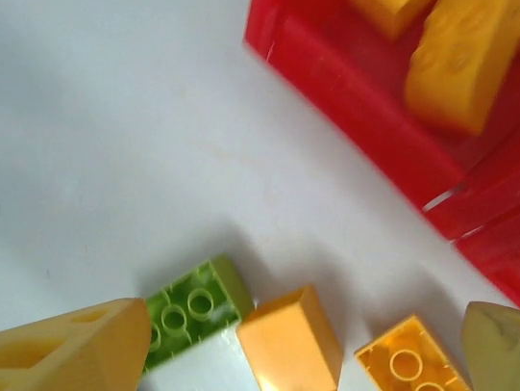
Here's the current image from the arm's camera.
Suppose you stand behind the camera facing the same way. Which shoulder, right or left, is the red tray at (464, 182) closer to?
right
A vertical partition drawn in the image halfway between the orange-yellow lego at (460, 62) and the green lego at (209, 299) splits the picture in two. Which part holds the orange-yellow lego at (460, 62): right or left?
right
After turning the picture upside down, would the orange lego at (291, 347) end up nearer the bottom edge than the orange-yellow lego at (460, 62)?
no
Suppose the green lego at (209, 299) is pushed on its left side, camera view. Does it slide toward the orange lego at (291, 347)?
yes
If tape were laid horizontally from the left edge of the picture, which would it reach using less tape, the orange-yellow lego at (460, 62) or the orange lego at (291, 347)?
the orange lego
